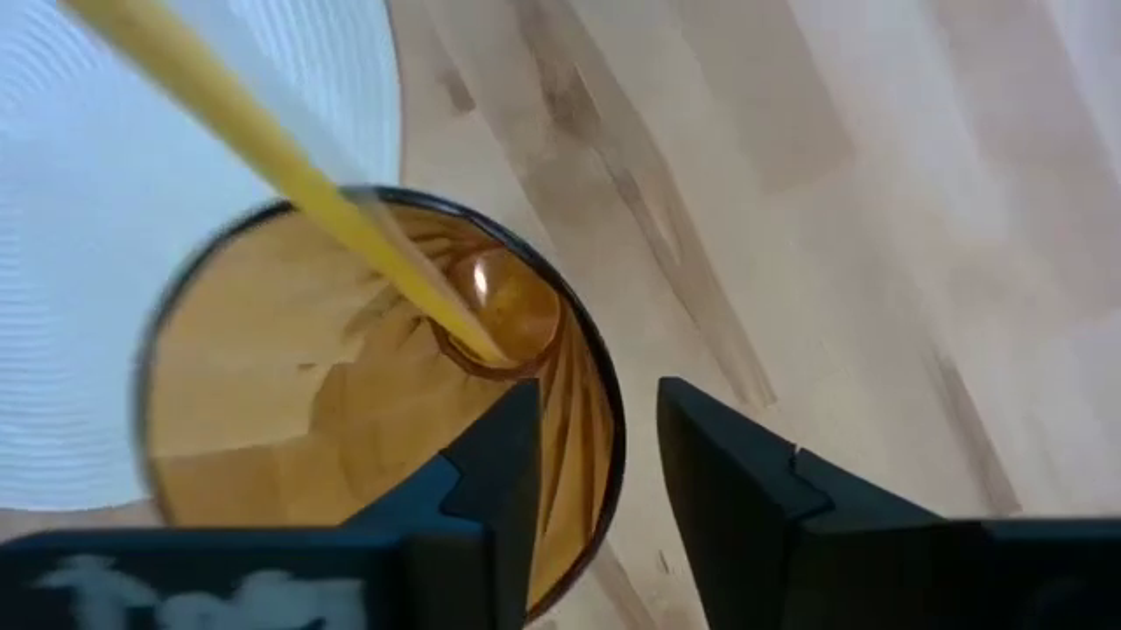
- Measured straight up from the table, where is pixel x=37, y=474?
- Around 0.000 m.
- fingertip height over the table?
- Around 0.143 m.
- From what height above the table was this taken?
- Around 0.249 m.
